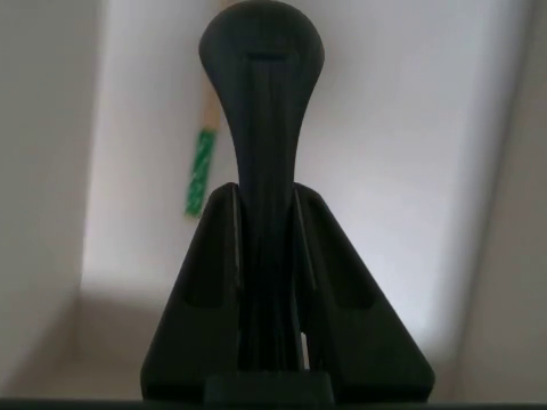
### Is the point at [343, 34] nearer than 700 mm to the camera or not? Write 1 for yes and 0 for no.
1

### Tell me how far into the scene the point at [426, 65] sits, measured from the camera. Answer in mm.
289 mm.

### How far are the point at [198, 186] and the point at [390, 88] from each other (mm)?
166 mm.

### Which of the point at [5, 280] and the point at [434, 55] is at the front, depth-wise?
The point at [5, 280].

